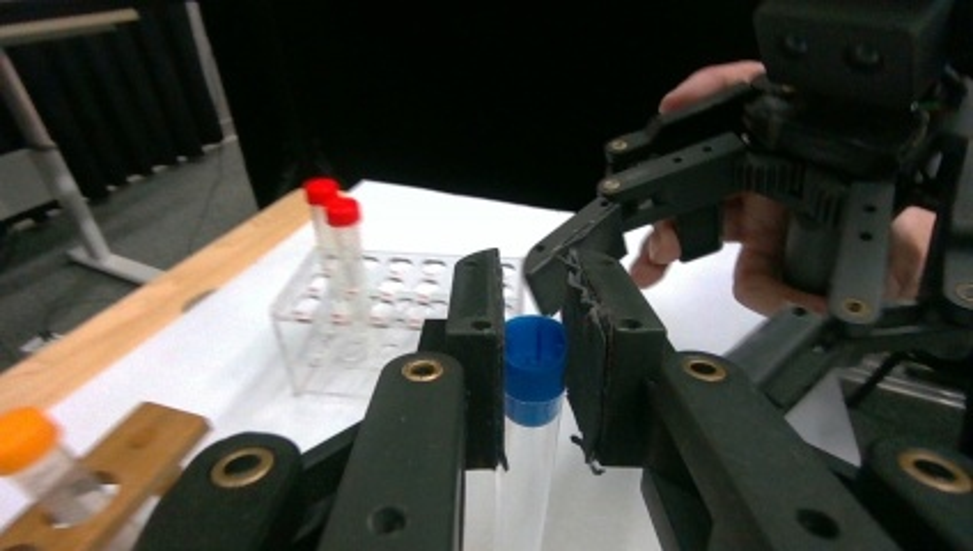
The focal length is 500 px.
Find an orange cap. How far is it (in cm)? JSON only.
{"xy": [28, 430], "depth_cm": 16.6}
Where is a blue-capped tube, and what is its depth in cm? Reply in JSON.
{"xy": [535, 347], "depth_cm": 9.0}
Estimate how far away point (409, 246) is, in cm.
50.1
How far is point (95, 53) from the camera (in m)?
1.81
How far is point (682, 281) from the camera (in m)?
0.45
